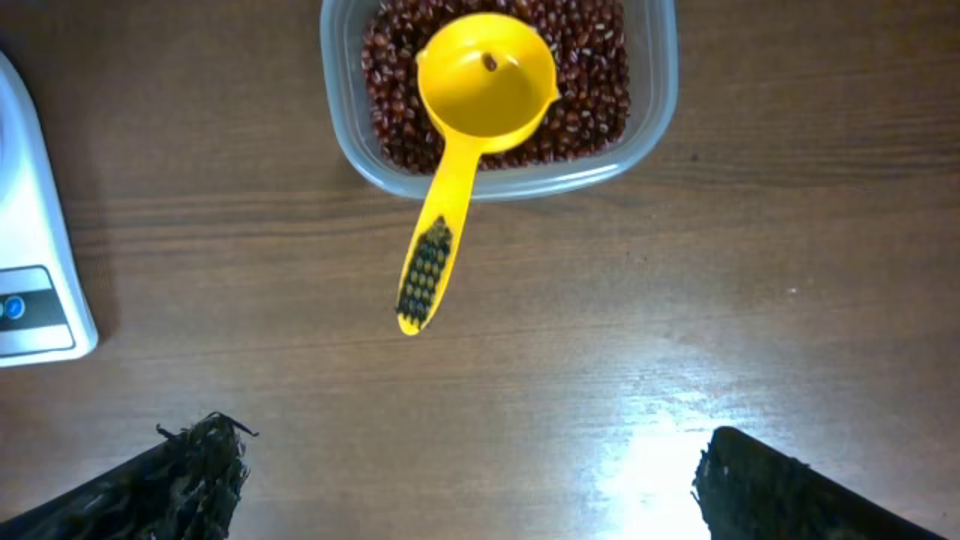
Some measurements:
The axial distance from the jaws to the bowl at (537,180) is 15.6 cm.
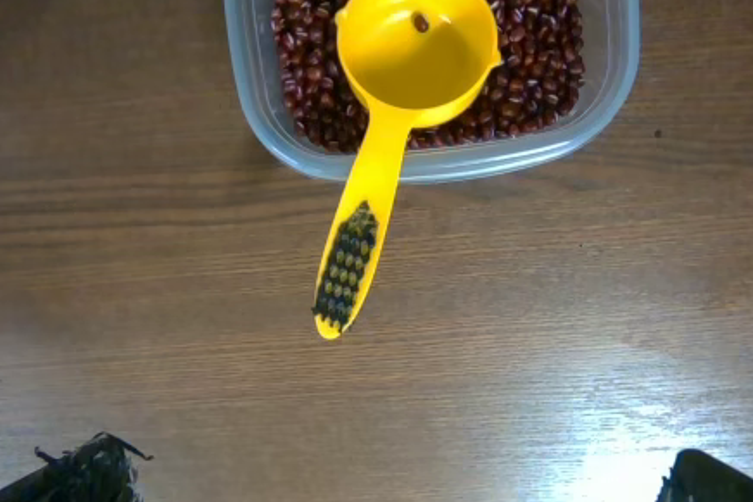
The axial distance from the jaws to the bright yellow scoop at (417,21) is 20.0 cm.
